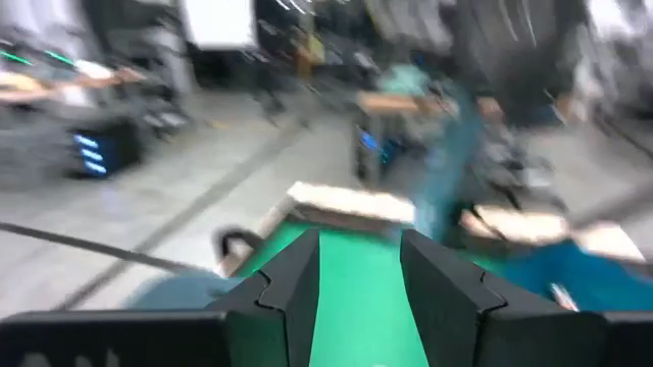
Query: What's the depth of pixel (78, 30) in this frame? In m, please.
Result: 3.42 metres
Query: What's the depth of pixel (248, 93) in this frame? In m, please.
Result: 5.52 metres
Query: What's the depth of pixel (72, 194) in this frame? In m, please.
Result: 2.62 metres
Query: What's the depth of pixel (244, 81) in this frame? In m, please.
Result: 5.35 metres
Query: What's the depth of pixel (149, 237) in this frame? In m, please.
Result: 2.10 metres
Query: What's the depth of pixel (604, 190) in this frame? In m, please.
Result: 2.53 metres
